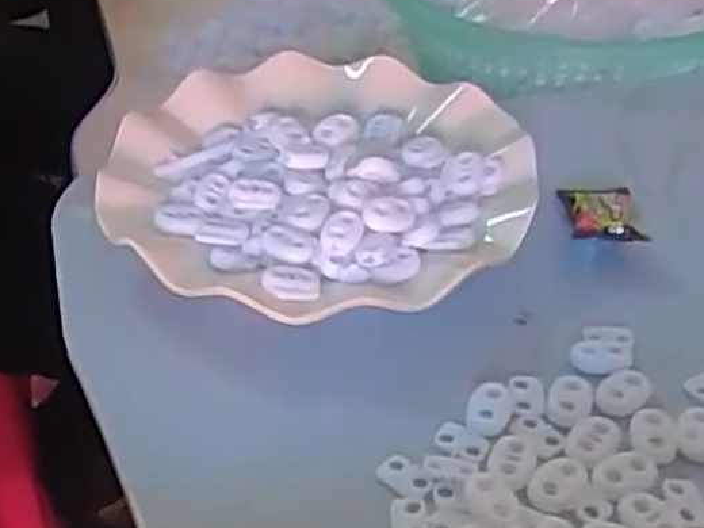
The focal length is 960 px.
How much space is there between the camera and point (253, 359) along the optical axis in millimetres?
345

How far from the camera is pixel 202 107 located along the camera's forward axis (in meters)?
0.47

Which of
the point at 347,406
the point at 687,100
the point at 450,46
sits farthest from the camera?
the point at 450,46

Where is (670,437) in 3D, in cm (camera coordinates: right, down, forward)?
(10.7, 5.9, 33.0)

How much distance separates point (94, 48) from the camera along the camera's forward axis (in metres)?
0.80

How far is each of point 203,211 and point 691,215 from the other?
0.21m

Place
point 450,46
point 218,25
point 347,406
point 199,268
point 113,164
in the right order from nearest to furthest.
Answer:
1. point 347,406
2. point 199,268
3. point 113,164
4. point 450,46
5. point 218,25

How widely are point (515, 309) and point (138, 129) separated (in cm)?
19.2

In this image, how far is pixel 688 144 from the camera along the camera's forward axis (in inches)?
18.56

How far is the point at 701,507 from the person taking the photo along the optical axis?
0.31m

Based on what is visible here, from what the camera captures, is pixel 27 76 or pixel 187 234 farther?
pixel 27 76

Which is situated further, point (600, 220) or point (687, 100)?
point (687, 100)

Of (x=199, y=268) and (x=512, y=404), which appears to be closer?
(x=512, y=404)

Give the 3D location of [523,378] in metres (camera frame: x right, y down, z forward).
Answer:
(0.062, 0.042, 0.353)

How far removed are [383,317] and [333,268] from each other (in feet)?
0.11

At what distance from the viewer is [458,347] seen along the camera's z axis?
0.35 m

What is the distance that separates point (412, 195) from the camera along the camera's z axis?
0.40m

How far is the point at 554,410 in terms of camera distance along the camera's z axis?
342 millimetres

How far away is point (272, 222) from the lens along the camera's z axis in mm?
393

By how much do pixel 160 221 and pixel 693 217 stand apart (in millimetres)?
231

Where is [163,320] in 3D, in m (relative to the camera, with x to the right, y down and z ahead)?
(-0.072, 0.021, 0.362)

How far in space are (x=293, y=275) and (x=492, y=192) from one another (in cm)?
10.4

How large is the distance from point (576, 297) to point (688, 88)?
0.599ft
